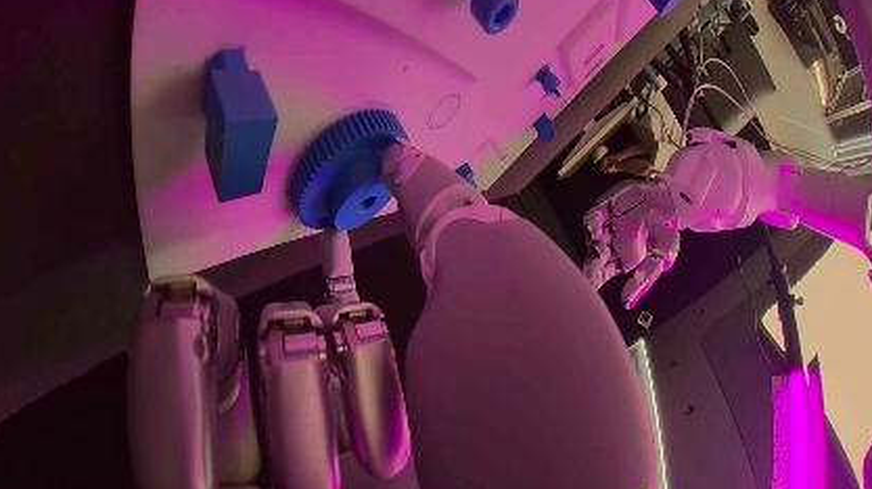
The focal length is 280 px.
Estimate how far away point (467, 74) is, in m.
0.133
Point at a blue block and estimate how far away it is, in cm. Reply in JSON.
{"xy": [239, 120], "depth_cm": 4.9}
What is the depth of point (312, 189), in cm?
10.8
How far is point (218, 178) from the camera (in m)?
0.057
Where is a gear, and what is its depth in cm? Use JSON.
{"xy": [348, 174], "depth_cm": 11.2}
